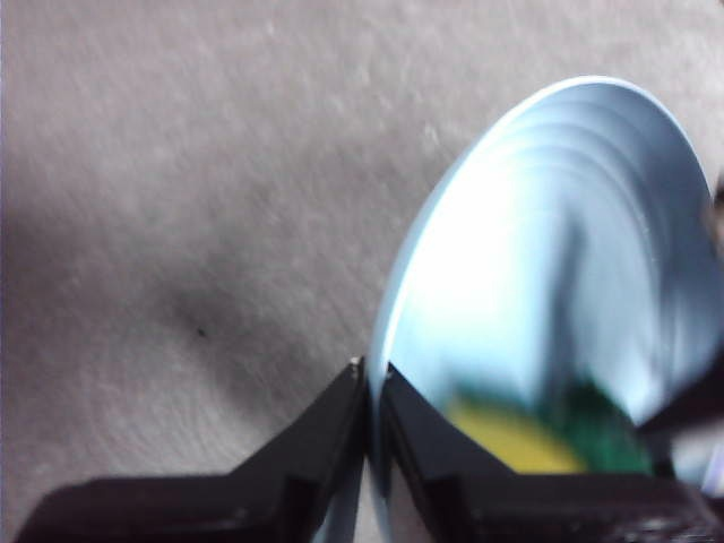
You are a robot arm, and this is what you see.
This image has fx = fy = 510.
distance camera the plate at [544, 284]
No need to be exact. About 176 millimetres from the camera.
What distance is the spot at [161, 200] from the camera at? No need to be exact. The spot at [161, 200] sits about 281 millimetres away.
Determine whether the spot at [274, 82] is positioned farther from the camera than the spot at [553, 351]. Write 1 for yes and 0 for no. 1
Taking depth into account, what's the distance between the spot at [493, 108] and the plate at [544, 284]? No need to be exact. I get 298 millimetres.
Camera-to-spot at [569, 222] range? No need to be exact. Around 180 millimetres.
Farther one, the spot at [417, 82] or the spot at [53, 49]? The spot at [417, 82] is further.
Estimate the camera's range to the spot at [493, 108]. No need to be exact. About 434 millimetres from the camera.
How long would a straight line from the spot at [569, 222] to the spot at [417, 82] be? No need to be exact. Best guess: 266 millimetres.
